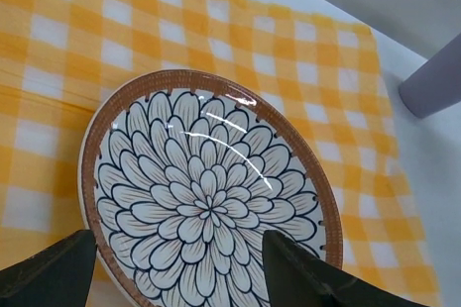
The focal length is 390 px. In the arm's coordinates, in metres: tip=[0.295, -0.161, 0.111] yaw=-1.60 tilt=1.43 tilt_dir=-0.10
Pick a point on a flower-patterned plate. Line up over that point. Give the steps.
Flower-patterned plate: at (192, 166)
Where the gripper would land: (125, 286)
Error right in the image ≈ 0.051 m
Error up in the image ≈ 0.105 m
Image right, in the arm's axes = (cos(yaw), sin(yaw)) = (cos(-1.60), sin(-1.60)) = (-0.029, -1.000)
Image up, in the arm's axes = (-sin(yaw), cos(yaw)) = (1.000, -0.029)
Move = error right * image right + error up * image up = 0.051 * (-0.029, -1.000) + 0.105 * (1.000, -0.029) = (0.104, -0.054) m
New position = tip + move = (0.295, -0.161) + (0.104, -0.054) = (0.399, -0.215) m
Length of the move = sqrt(0.104^2 + (-0.054)^2) = 0.117 m
Lined up before moving (within 0.02 m)? 0.117 >= 0.02, so no
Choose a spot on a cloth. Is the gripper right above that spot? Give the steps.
Cloth: at (19, 42)
Where the gripper would land: (125, 286)
Error right in the image ≈ -0.085 m
Error up in the image ≈ 0.163 m
Image right, in the arm's axes = (cos(yaw), sin(yaw)) = (cos(-1.60), sin(-1.60)) = (-0.029, -1.000)
Image up, in the arm's axes = (-sin(yaw), cos(yaw)) = (1.000, -0.029)
Move = error right * image right + error up * image up = -0.085 * (-0.029, -1.000) + 0.163 * (1.000, -0.029) = (0.165, 0.080) m
New position = tip + move = (0.295, -0.161) + (0.165, 0.080) = (0.460, -0.081) m
Length of the move = sqrt(0.165^2 + 0.080^2) = 0.183 m
Lined up (within 0.02 m)? 0.183 >= 0.02, so no
